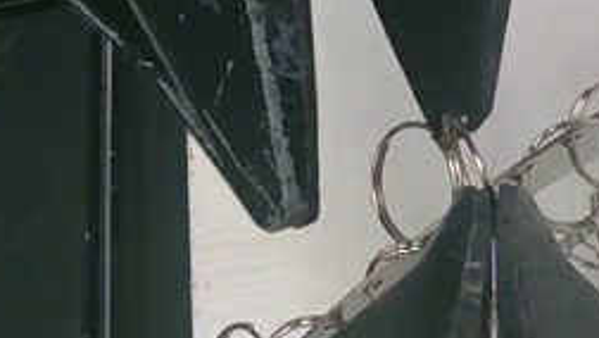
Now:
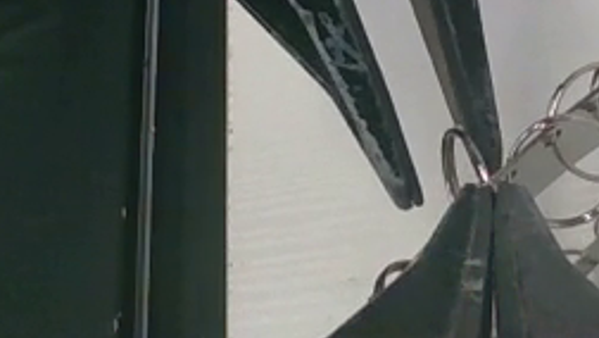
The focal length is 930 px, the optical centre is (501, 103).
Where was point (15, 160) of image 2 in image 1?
out of view
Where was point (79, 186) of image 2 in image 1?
[40, 210]
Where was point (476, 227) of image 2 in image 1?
on the gripper
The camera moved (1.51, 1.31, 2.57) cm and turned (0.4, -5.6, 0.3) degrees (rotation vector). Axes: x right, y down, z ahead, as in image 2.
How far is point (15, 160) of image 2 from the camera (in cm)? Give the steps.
Same point in image 1: out of view, so can't triangulate
Depth ≈ 34.2 cm
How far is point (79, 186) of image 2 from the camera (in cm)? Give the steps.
Same point in image 1: (40, 210)
Lens distortion: small
Corrected for the turn = (40, 210) rotated by (-0.4, 5.6, -0.3) degrees = (149, 214)
Disparity in x = 149 - 79 = 70 px
Pixels from centre = 149 - 501 = -352 px
Depth = (focal length × move right - pixels from centre × move ahead) / disparity = (930 × 1.51 - (-352) × 2.57) / 70 = (1404.3 - (-904.64)) / 70 = 2308.94 / 70 = 33.0 cm
